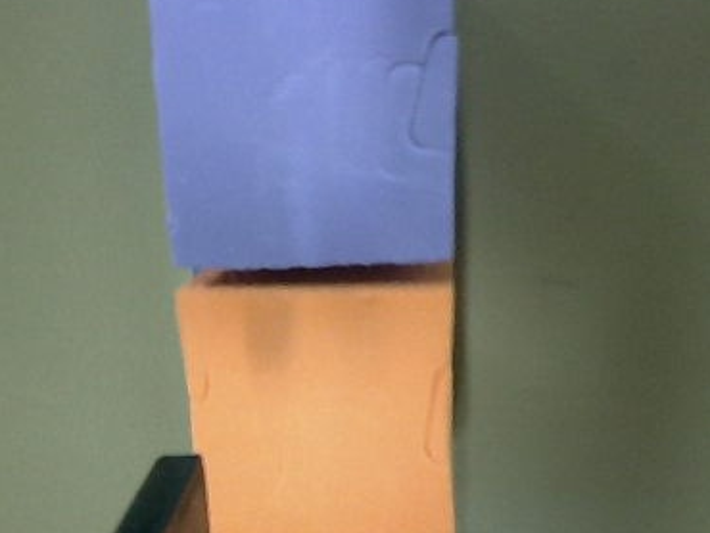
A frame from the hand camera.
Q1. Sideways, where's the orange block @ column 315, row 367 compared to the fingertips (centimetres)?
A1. Left 3.0 cm.

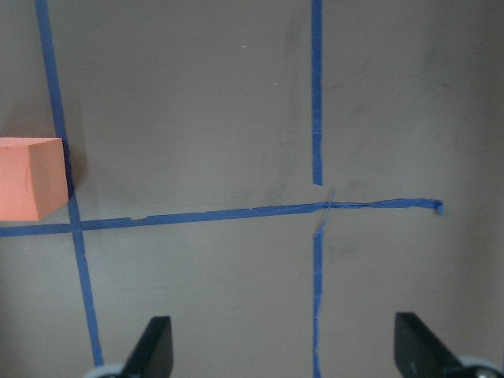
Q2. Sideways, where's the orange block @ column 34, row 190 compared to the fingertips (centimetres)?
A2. Left 18.9 cm.

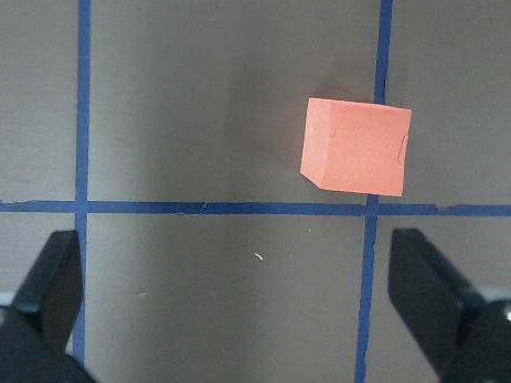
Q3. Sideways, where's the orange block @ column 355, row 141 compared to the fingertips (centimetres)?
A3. Right 10.3 cm.

